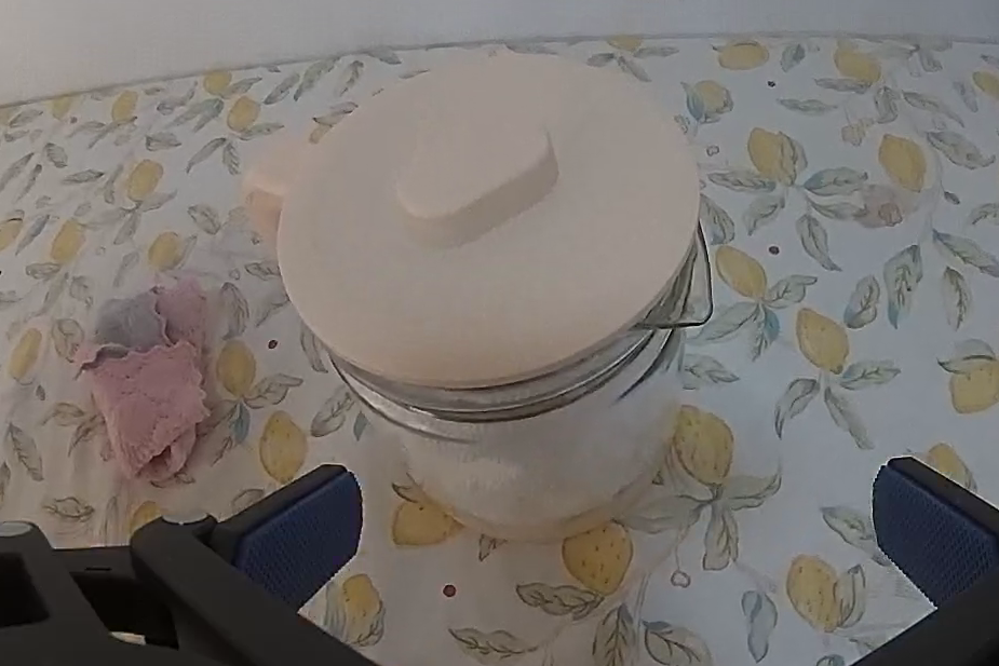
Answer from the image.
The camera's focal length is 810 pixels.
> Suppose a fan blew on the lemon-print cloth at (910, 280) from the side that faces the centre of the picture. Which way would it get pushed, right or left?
Right
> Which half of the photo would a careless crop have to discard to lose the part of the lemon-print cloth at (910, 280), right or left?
Right
